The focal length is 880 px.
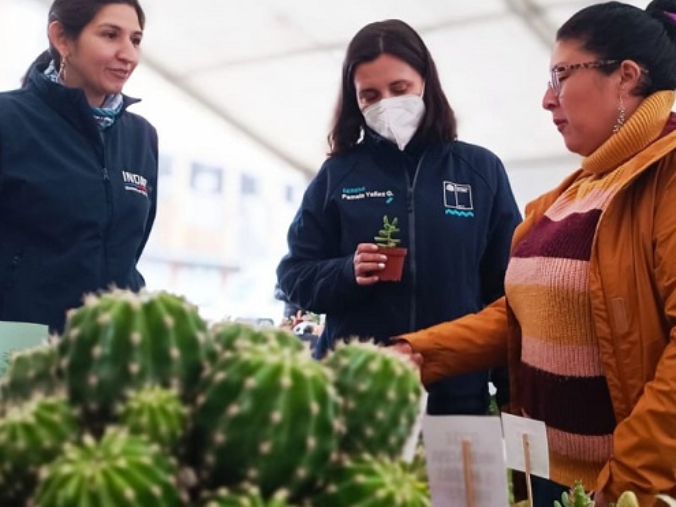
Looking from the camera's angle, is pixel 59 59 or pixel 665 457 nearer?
pixel 665 457

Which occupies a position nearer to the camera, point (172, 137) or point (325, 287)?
point (325, 287)

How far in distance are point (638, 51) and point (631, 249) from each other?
1.38 ft

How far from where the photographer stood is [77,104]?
7.44ft

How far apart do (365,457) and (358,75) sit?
1768 mm

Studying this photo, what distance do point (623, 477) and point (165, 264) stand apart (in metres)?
6.67

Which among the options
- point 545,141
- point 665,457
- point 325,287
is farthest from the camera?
point 545,141

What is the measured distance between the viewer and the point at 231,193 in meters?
8.52

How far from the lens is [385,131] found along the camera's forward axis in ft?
7.50

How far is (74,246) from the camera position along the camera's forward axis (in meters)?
2.19

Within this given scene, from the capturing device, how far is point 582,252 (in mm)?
1696

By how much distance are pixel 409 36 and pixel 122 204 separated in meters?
0.87

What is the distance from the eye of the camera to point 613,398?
64.2 inches

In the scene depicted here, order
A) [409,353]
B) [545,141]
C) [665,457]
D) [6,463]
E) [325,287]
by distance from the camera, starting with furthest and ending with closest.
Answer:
[545,141]
[325,287]
[409,353]
[665,457]
[6,463]

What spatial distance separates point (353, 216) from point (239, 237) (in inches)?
250

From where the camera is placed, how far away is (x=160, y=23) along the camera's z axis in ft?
24.7

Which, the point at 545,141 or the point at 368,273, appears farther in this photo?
the point at 545,141

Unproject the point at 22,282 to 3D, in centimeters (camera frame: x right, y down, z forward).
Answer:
(-78, 7, 216)

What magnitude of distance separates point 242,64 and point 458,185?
599 cm

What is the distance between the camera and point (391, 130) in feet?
7.46

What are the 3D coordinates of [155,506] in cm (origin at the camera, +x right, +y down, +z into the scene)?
(-12, 17, 58)

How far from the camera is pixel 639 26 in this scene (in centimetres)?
176

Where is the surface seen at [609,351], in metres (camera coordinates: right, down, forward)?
(0.49, 0.18, 1.63)
